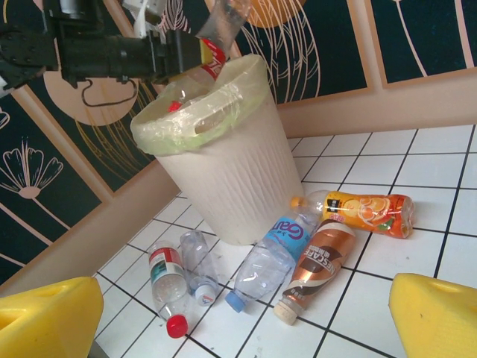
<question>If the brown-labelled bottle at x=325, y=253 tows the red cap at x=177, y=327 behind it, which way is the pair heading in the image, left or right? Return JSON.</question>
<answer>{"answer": "right"}</answer>
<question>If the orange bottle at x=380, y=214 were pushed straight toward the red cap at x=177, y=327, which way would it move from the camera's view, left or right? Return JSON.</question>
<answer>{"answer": "left"}</answer>
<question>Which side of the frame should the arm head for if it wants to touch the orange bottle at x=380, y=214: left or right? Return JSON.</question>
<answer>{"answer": "right"}</answer>
